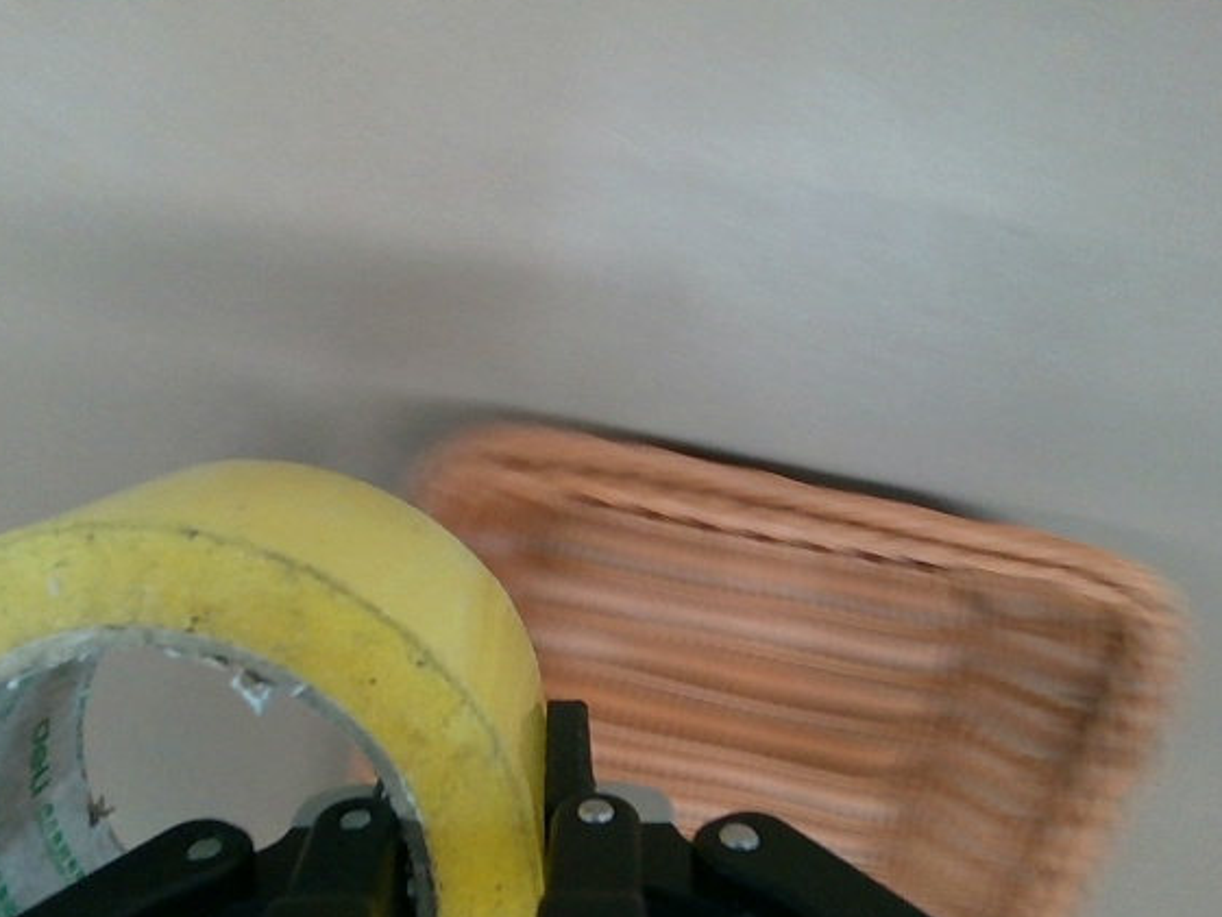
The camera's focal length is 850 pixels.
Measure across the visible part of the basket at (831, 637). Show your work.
Real size: about 24.3 cm
Edge pixels: (419, 482), (1132, 789)
Size in the image = sqrt((1132 - 419)^2 + (789 - 482)^2) = 776 px
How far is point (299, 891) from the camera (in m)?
0.10
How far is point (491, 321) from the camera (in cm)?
29.7
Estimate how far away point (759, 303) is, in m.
0.29
